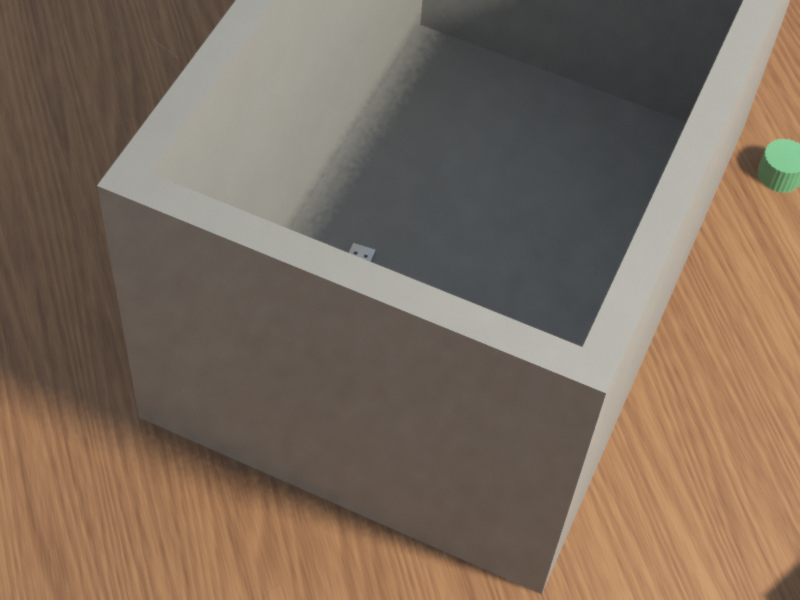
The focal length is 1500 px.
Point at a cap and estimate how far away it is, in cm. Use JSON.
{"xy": [780, 166], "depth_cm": 77.8}
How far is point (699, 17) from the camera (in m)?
0.750
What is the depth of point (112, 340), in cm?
71.6
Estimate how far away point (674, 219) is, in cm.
55.8
